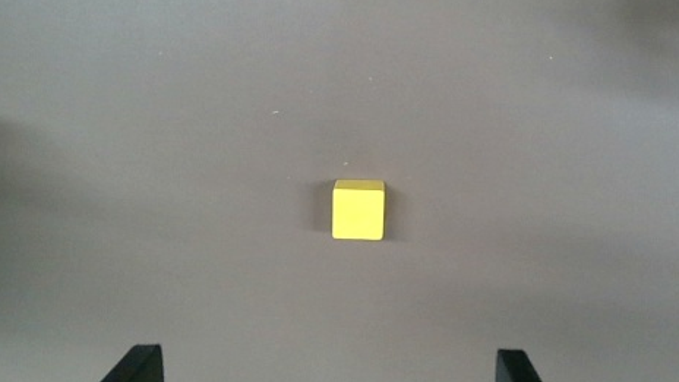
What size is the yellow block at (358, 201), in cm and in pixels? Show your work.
Actual size ~ 5.8 cm
Opposite edges: (358, 180), (358, 239)
Size in the image = 239 - 180 = 59 px
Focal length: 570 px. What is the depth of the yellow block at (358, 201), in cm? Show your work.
Depth = focal length * actual size / size in the image = 570 * 5.8 / 59 = 56.0 cm
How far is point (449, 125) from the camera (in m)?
0.589
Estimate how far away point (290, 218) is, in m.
0.608
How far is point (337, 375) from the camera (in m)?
0.639
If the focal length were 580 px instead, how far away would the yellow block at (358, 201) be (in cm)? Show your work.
Depth = focal length * actual size / size in the image = 580 * 5.8 / 59 = 57.0 cm
